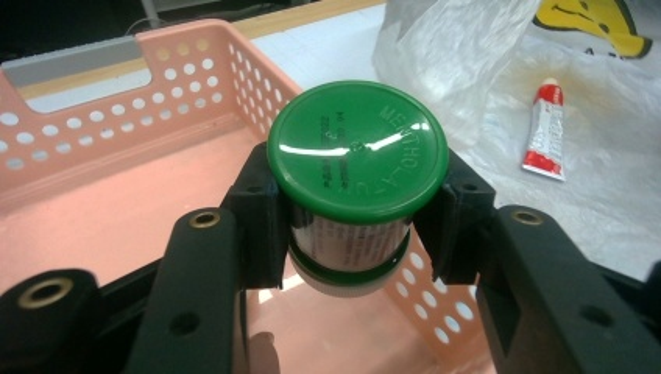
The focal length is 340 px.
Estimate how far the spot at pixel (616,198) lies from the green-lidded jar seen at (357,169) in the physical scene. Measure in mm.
292 millimeters
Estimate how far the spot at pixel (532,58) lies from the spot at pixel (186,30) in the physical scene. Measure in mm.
368 millimeters
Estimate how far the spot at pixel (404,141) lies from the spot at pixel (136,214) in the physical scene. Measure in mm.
230 millimeters
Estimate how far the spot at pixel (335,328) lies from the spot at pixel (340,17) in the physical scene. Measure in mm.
407 millimeters
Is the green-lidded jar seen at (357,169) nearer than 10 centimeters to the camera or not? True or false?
true
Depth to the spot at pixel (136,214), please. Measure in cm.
23.9 centimeters
